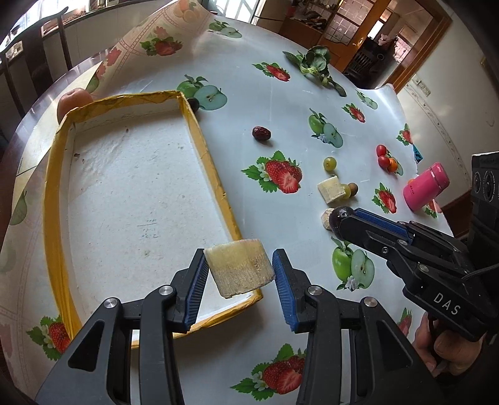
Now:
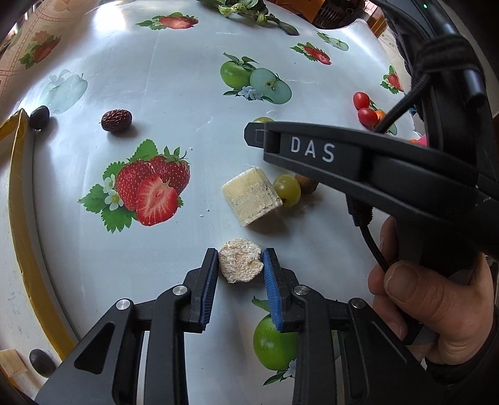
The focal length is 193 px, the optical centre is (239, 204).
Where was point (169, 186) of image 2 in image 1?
[293, 177]
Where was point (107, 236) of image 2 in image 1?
[262, 193]
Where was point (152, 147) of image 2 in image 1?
[281, 155]
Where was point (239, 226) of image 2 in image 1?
[325, 202]
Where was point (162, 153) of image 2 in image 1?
[287, 160]
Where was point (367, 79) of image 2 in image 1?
[386, 133]
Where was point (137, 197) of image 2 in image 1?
[279, 178]
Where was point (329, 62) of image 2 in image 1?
[364, 120]
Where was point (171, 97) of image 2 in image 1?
[286, 130]
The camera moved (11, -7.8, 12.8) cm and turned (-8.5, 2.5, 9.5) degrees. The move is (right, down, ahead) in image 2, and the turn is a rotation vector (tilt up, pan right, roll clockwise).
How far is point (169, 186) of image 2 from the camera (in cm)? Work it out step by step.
Match in image 1: (293, 177)
Lens distortion: small
Corrected for the turn = (293, 177) rotated by (8.5, -2.5, -9.5) degrees = (278, 139)
Parallax in x = 278 - 169 = 109 px
Pixels from centre = 278 - 239 = 39 px
Depth = (focal length * move right - pixels from centre * move ahead) / parallax = (193 * 11 - 39 * 12.8) / 109 = (2123 - 499.2) / 109 = 1623.8 / 109 = 14.9 cm
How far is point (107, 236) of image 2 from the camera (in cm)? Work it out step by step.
Match in image 1: (262, 193)
Lens distortion: too large to triangulate
Depth by eye: about 11.5 cm
